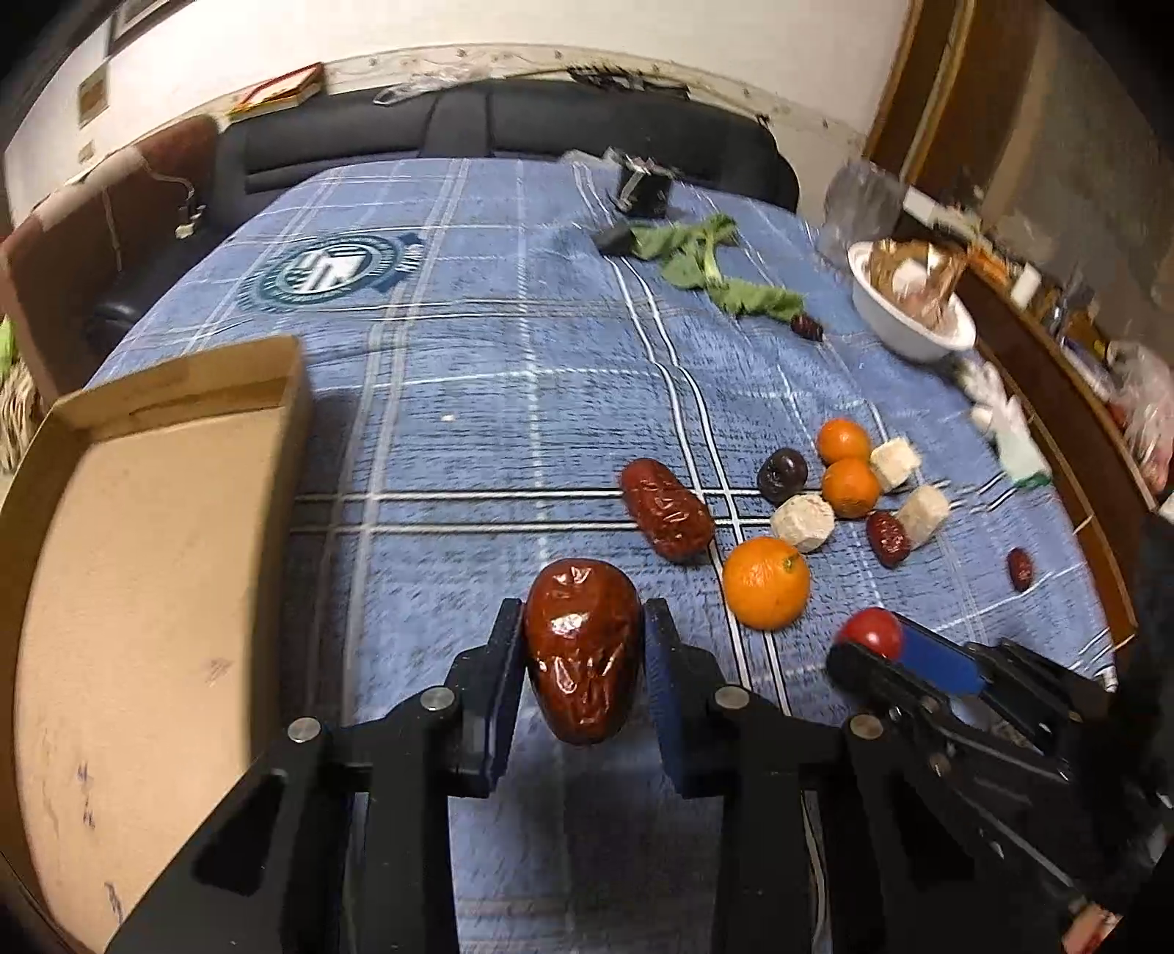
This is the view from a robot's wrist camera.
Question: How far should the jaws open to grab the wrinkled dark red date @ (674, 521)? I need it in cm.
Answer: 2.3 cm

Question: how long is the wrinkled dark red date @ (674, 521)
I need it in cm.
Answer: 4.4 cm

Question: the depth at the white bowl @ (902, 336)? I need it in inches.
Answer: 11.9 in

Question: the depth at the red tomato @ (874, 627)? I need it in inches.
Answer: 5.6 in

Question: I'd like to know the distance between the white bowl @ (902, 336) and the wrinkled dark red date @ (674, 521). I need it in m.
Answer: 0.318 m

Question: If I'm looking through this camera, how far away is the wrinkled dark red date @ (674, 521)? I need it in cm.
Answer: 16.2 cm

